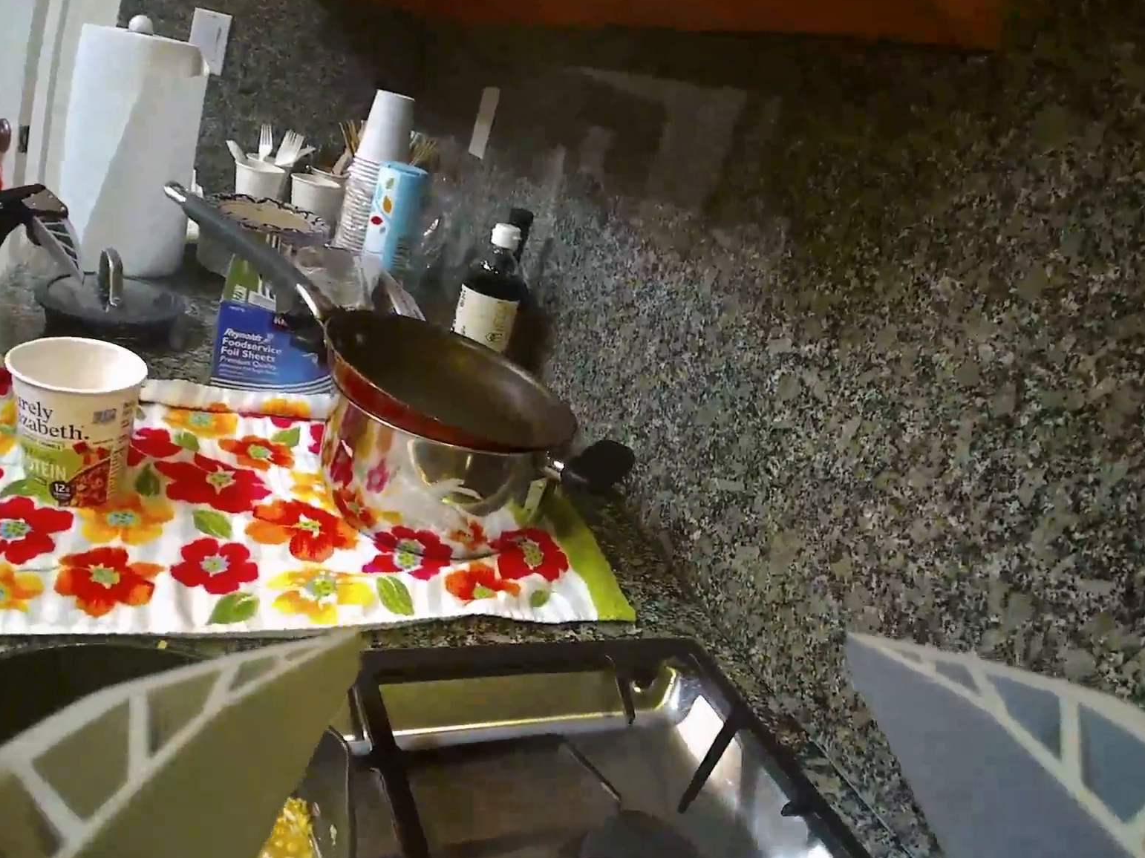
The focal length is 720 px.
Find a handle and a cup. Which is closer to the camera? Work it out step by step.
Handle: pixel (256, 251), depth ≈ 56.4 cm
Cup: pixel (78, 465), depth ≈ 44.6 cm
Compare the depths: 44.6 < 56.4
Closer to the camera: cup
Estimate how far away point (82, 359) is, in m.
0.476
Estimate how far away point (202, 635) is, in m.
0.401
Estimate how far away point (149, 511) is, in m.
0.482
